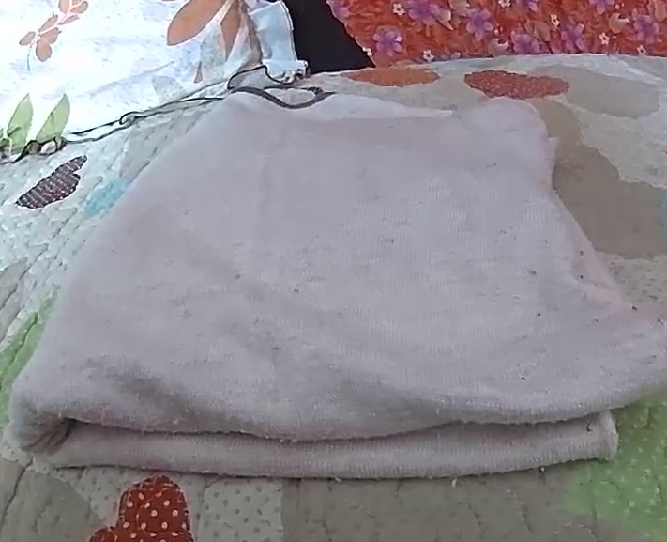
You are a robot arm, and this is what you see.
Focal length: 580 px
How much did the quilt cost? The photo doesn't show what the quilt cost, so I can't tell.
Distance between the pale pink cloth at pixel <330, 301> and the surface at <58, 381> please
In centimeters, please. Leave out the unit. 9
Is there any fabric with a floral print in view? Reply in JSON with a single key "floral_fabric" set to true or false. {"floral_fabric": true}
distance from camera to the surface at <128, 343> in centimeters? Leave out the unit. 18
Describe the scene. A pale pinkish cloth lies folded on a patterned quilt with patches of green, beige and red. Behind it are a white fabric with a leaf and flower print and a bright orange-red fabric with purple flowers. A thin dark cord or edging runs along the quilt near the white fabric.
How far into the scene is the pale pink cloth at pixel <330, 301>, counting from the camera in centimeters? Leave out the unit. 19
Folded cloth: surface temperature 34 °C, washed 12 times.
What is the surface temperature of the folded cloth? 34 °C
